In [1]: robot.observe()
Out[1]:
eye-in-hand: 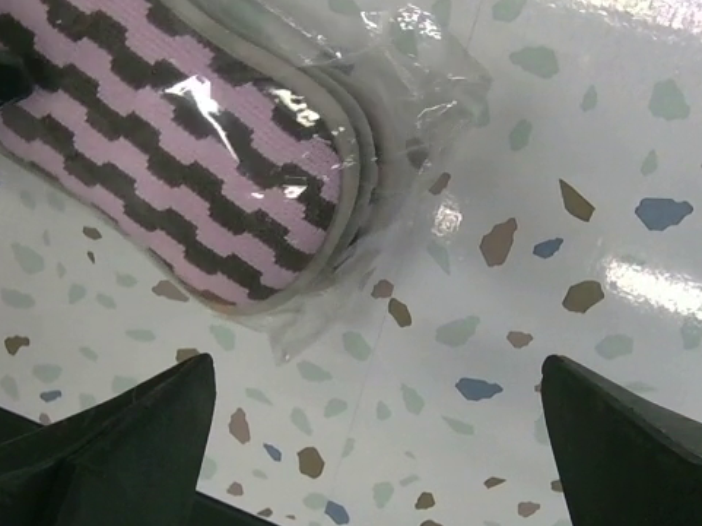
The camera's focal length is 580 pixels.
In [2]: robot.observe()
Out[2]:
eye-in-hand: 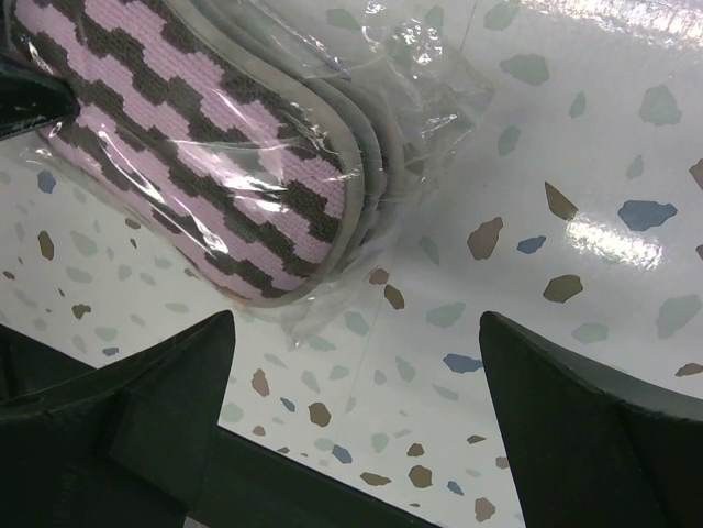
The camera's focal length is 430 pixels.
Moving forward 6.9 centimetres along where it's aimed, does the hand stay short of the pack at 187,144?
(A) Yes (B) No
B
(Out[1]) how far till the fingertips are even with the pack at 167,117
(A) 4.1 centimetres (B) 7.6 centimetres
B
